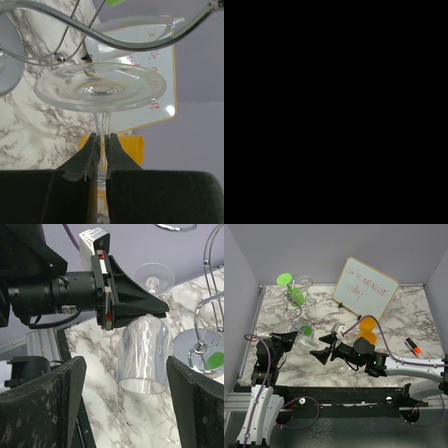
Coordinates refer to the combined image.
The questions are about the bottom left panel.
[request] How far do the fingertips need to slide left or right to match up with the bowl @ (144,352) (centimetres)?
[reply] 2.1 centimetres right
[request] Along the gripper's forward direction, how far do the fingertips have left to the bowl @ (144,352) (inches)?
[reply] 1.8 inches
